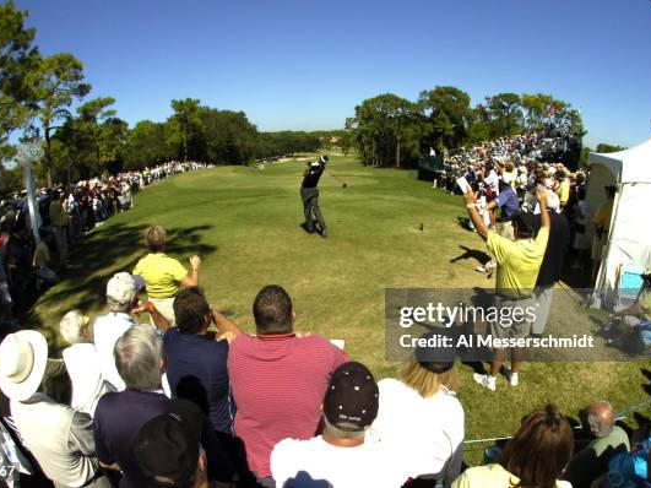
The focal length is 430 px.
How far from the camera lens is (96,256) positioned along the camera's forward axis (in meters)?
12.1

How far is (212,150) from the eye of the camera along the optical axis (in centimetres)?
7831

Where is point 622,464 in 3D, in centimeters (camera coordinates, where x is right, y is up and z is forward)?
(209, -155, 309)

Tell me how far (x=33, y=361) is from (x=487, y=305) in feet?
20.0

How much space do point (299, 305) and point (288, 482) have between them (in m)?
6.02

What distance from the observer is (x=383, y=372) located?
603cm

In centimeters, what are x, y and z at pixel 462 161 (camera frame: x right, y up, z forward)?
(845, 510, 2685)

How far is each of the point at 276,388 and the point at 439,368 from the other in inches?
43.9

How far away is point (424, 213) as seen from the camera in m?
15.3

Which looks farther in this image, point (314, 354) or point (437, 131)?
point (437, 131)

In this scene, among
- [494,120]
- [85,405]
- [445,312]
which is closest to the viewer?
[85,405]

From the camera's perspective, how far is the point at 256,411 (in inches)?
114

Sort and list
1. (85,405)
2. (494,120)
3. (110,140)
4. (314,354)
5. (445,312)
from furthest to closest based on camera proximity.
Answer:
(494,120) → (110,140) → (445,312) → (85,405) → (314,354)

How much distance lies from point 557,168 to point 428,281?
33.9 ft

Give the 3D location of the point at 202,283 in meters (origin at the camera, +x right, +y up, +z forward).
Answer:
(-2.67, -0.87, 9.37)

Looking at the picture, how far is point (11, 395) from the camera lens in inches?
115

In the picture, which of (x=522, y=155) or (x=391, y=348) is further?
(x=522, y=155)

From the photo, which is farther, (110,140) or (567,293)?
(110,140)

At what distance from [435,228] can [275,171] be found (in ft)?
119

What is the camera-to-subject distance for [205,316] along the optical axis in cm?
338

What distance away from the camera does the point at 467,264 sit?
1028 centimetres

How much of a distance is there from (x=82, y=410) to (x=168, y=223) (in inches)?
500

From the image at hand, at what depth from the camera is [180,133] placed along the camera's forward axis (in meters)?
71.6
